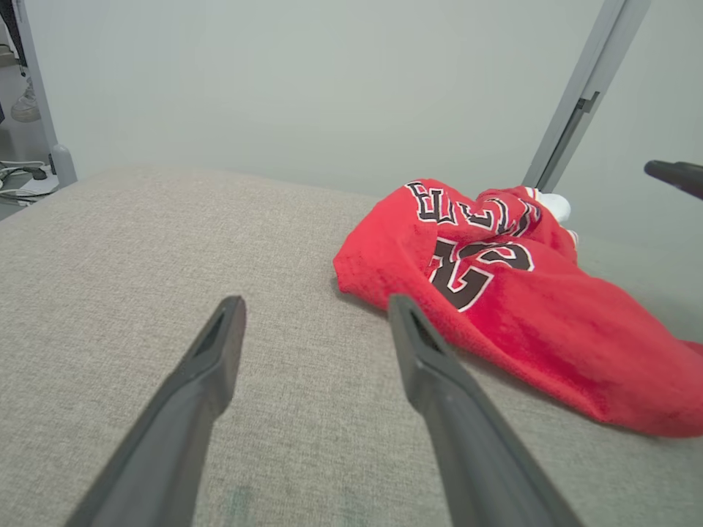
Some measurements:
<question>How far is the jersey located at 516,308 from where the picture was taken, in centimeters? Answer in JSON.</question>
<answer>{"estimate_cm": 23.2}</answer>
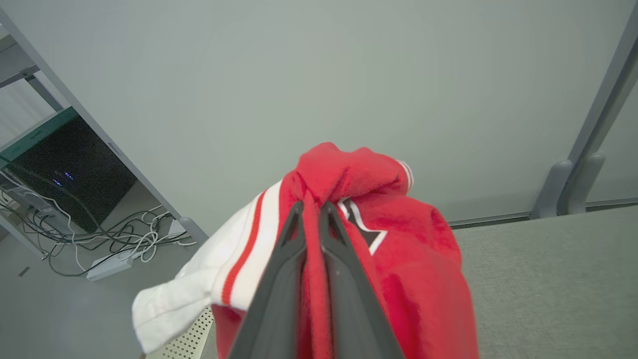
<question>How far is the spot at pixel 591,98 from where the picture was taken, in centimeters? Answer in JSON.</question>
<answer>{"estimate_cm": 39.6}</answer>
